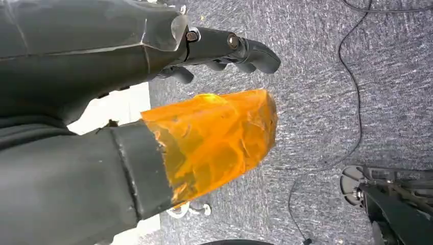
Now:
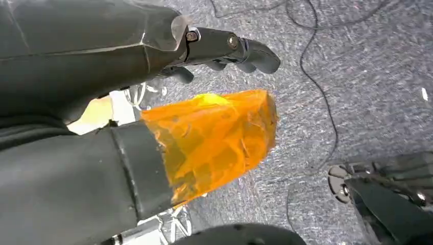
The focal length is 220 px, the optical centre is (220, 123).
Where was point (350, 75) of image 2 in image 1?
[394, 73]
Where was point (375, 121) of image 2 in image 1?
[410, 128]
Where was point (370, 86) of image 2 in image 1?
[416, 88]
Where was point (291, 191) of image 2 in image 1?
[297, 181]
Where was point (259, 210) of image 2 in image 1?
[261, 192]
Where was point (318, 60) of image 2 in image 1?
[360, 49]
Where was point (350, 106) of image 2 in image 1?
[384, 107]
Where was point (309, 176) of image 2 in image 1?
[320, 170]
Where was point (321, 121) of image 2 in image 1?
[347, 117]
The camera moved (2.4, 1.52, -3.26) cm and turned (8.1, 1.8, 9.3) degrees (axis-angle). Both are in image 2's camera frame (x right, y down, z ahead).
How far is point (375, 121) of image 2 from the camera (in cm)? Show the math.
Same point in image 1: (410, 128)
Lens distortion: small
Without the rotation = (410, 128) rotated by (-8.1, -1.8, -9.3) degrees = (400, 129)
Shift in x = 400 - 375 = 25 px
Pixels from centre = 400 - 220 = 180 px
Depth = (focal length × move right - pixels from centre × move ahead) / shift = (220 × 2.4 - 180 × (-3.26)) / 25 = (528 - (-586.8)) / 25 = 1114.8 / 25 = 44.6 cm
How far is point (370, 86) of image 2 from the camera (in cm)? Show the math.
Same point in image 1: (416, 88)
Lens distortion: small
Without the rotation = (416, 88) rotated by (-8.1, -1.8, -9.3) degrees = (395, 91)
Shift in x = 395 - 370 = 25 px
Pixels from centre = 395 - 220 = 175 px
Depth = (focal length × move right - pixels from centre × move ahead) / shift = (220 × 2.4 - 175 × (-3.26)) / 25 = (528 - (-570.5)) / 25 = 1098.5 / 25 = 43.9 cm
